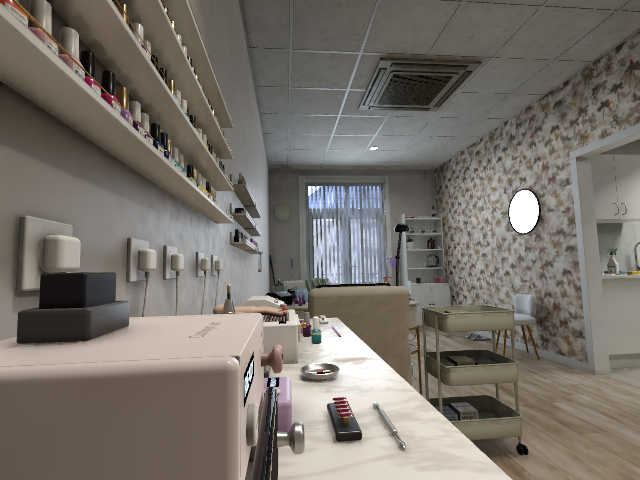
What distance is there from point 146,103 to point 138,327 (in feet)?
1.885

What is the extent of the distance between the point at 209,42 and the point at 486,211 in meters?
4.497

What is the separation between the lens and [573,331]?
342.1 cm

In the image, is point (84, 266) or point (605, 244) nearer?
point (84, 266)

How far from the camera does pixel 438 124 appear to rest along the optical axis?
175.81 inches

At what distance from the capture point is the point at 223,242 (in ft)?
5.354

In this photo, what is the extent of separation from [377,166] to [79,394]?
6.357 m

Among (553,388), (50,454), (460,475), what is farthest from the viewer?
(553,388)

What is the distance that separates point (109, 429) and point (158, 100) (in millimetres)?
676

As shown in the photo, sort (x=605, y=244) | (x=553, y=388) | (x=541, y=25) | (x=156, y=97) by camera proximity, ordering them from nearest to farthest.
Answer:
(x=156, y=97) < (x=541, y=25) < (x=553, y=388) < (x=605, y=244)

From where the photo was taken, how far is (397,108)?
390.3 centimetres

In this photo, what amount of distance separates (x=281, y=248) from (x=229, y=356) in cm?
598.6

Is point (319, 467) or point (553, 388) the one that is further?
point (553, 388)

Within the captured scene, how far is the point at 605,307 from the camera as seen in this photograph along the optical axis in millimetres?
3323

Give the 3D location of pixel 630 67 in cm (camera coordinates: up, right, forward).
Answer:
(142.2, 256.0, 282.1)

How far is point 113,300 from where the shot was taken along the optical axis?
278 mm

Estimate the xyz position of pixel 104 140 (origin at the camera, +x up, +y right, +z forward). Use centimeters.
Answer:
(15.2, -32.9, 52.2)

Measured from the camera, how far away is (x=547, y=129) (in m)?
3.720

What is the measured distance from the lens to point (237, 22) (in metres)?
2.259

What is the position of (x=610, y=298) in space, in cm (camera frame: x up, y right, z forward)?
(-57.0, 283.3, 333.6)

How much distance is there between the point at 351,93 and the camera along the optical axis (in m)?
3.623

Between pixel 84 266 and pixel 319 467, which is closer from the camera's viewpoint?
pixel 319 467

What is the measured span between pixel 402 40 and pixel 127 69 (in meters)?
2.779
